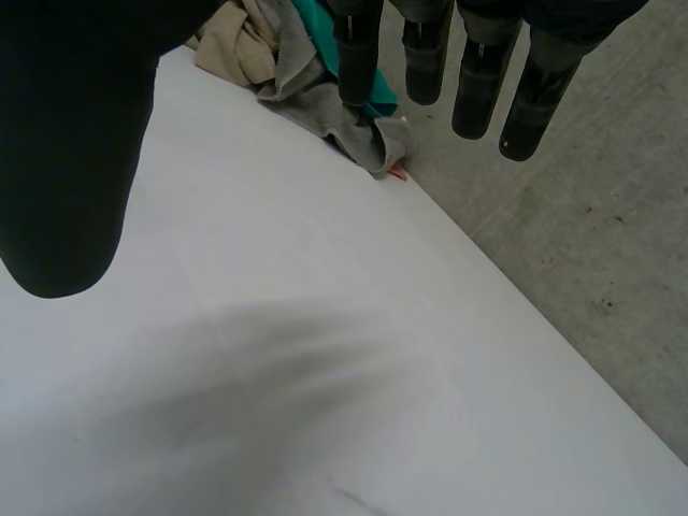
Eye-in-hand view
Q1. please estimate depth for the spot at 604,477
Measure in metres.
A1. 0.372m

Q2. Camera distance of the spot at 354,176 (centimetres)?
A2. 57.2cm

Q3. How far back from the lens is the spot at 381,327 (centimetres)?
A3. 33.7cm

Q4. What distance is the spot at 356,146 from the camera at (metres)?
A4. 0.633m

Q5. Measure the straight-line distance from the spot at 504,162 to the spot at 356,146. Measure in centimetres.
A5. 24.3cm

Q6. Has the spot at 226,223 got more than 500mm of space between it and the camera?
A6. No

